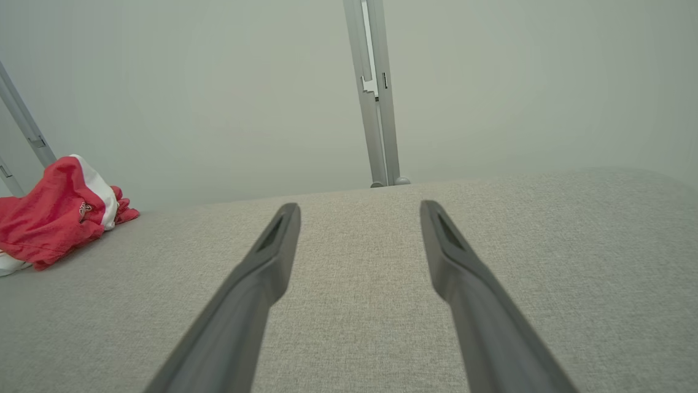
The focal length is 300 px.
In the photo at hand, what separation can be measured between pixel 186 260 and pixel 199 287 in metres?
0.064

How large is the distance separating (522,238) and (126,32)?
0.923m

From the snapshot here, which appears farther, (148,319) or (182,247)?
(182,247)

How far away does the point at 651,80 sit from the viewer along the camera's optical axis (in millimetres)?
582

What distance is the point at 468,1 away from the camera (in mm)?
578

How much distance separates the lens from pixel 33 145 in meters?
0.864

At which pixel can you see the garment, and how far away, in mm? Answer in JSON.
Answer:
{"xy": [49, 215], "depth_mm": 434}

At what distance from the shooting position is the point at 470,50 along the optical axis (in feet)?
2.028

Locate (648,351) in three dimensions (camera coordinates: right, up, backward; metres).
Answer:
(0.203, -0.105, -0.198)

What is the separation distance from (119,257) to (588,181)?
653 mm

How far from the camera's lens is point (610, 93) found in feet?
1.997

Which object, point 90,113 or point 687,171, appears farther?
point 90,113

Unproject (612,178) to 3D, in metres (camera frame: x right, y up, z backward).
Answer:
(0.362, 0.025, -0.404)

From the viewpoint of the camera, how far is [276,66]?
68.6 cm

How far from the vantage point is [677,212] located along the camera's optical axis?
0.317 m

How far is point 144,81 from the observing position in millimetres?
748

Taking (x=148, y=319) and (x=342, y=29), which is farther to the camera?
(x=342, y=29)

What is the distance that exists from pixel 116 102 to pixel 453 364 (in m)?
0.975
